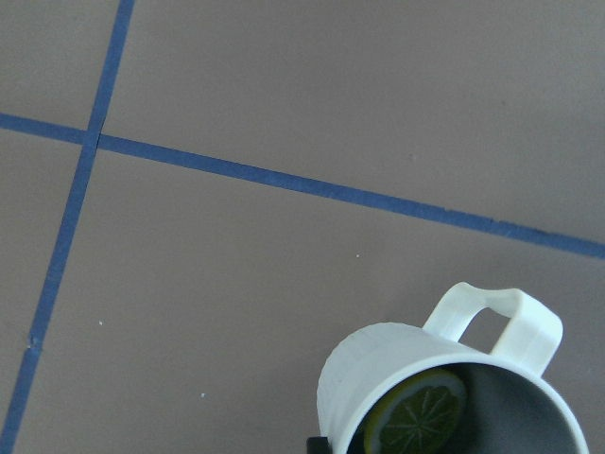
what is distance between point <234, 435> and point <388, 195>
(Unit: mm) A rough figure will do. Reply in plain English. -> About 181 mm, straight-line.
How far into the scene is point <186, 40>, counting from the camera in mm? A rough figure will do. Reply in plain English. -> Roughly 295 mm.
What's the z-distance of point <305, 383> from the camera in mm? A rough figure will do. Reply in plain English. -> It's 278 mm away.
